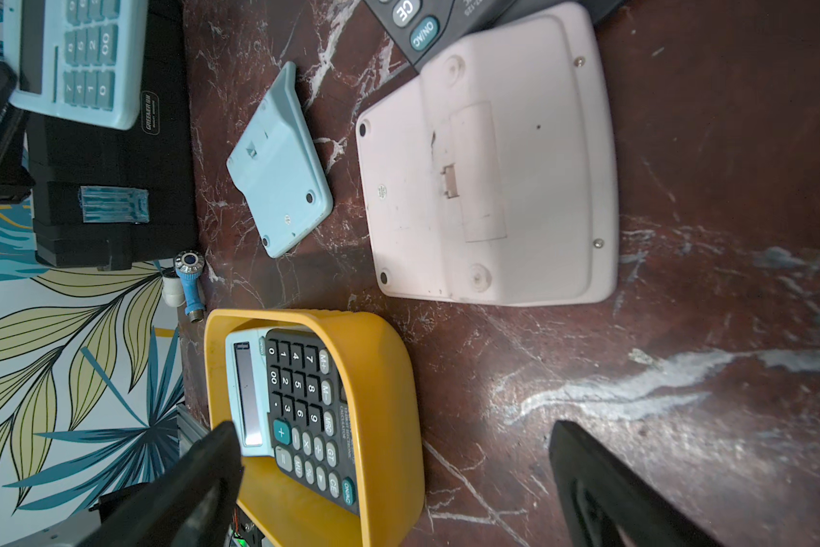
<question>Moving from the topmost light blue calculator near (74, 20) to the black calculator near (309, 410), does the horizontal pixel coordinate increase?</question>
<answer>yes</answer>
<question>Does moving the topmost light blue calculator near (74, 20) rightward, as the camera sees it, eat into the gap between it and the black calculator near (309, 410)?</question>
<answer>yes</answer>
